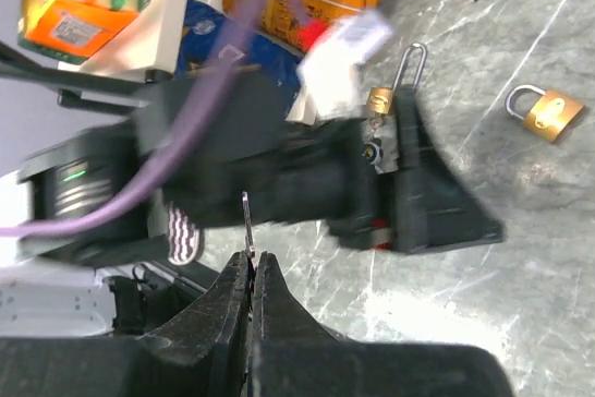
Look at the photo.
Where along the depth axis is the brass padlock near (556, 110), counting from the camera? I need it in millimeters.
about 349mm
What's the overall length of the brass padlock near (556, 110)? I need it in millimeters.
about 59mm
